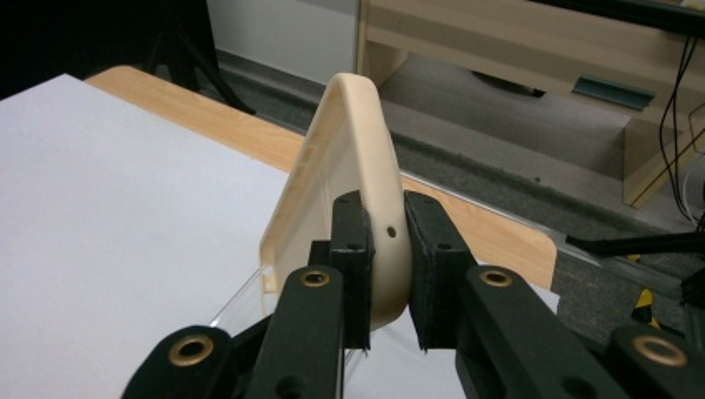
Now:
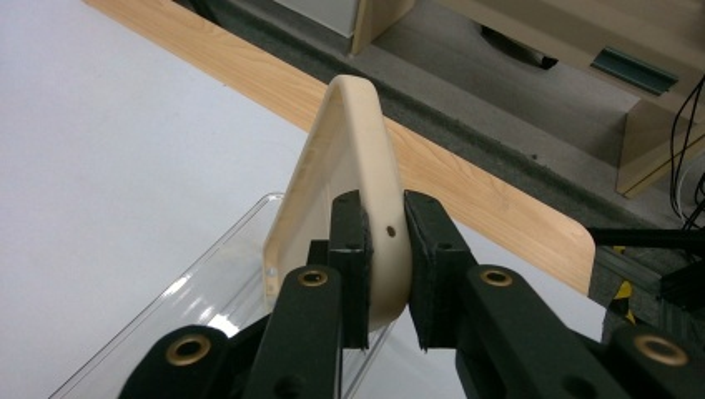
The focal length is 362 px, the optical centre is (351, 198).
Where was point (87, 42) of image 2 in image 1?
[151, 139]
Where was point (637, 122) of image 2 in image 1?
[633, 135]
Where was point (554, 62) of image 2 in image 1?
[542, 92]
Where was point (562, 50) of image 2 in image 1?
[544, 82]
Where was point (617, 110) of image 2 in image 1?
[614, 126]
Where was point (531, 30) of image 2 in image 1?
[512, 69]
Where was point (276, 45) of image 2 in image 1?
[288, 108]
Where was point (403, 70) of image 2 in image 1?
[404, 115]
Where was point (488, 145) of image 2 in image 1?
[491, 174]
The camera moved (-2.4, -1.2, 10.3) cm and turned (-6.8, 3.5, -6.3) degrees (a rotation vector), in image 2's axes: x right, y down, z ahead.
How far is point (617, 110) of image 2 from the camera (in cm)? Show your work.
Same point in image 1: (614, 126)
Lens distortion: small
With the camera's turn undone = (614, 126) rotated by (6.8, -3.5, 6.3) degrees = (596, 112)
Shift in x = 596 − 617 = -21 px
Pixels from centre = 596 − 351 = 245 px
Depth = (focal length × move right − pixels from centre × move ahead) ÷ shift = (362 × (-2.4) − 245 × 10.3) ÷ (-21) = (-868.8 − 2523.5) ÷ (-21) = -3392.3 ÷ (-21) = 161.5 cm
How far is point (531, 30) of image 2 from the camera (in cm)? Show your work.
Same point in image 1: (512, 69)
Lens distortion: small
With the camera's turn undone = (512, 69) rotated by (6.8, -3.5, 6.3) degrees = (509, 41)
Shift in x = 509 − 531 = -22 px
Pixels from centre = 509 − 351 = 158 px
Depth = (focal length × move right − pixels from centre × move ahead) ÷ shift = (362 × (-2.4) − 158 × 10.3) ÷ (-22) = (-868.8 − 1627.4) ÷ (-22) = -2496.2 ÷ (-22) = 113.5 cm
